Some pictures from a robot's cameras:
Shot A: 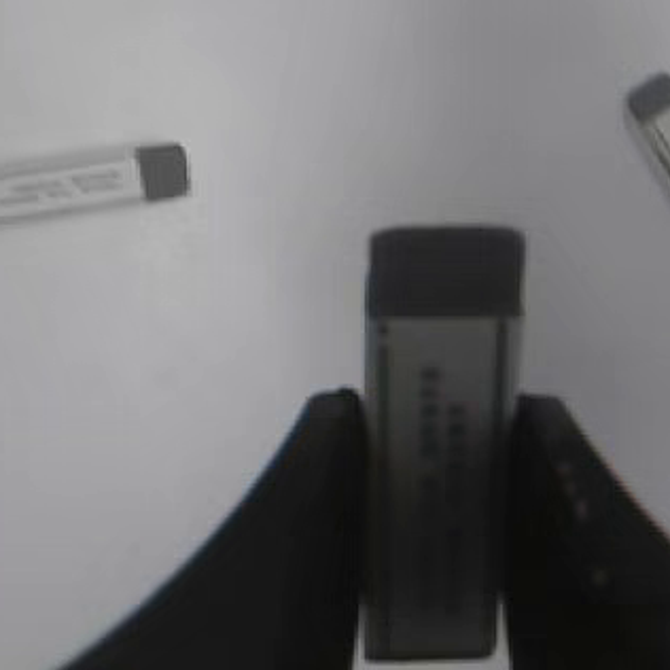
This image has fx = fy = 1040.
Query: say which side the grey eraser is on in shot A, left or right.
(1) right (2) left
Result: (1)
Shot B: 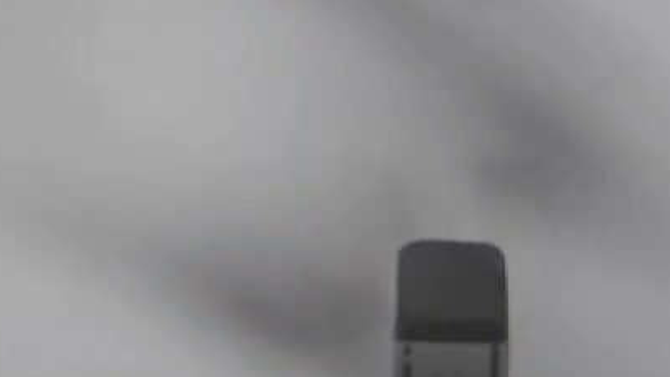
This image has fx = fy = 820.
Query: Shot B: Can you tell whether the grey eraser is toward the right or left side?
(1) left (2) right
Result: (2)
